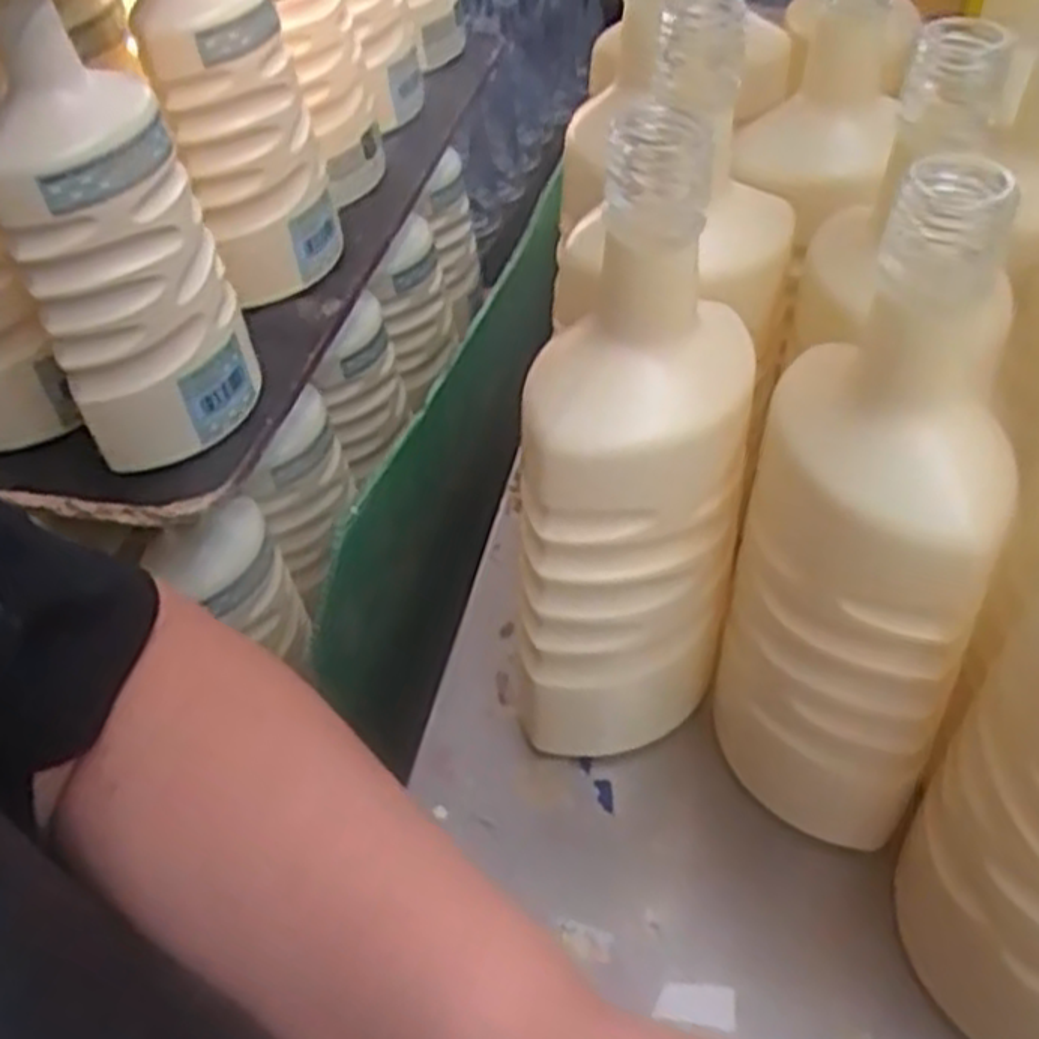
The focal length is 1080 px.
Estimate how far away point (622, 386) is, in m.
0.348
